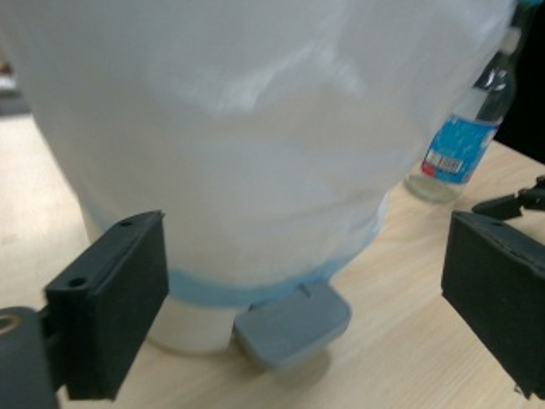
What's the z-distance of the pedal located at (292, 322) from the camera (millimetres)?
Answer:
approximately 214 mm
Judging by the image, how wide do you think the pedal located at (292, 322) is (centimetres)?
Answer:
approximately 3.6 cm
